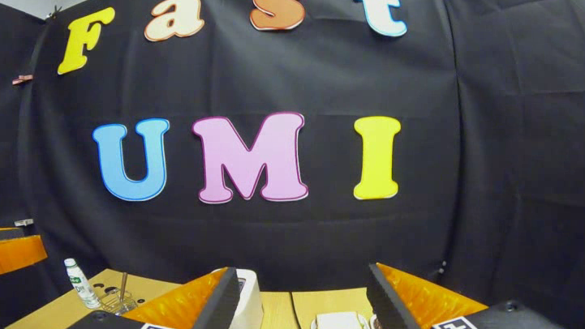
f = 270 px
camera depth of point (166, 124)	828 mm
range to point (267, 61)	842 mm
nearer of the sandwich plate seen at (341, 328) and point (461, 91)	the sandwich plate seen at (341, 328)
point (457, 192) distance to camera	950 mm
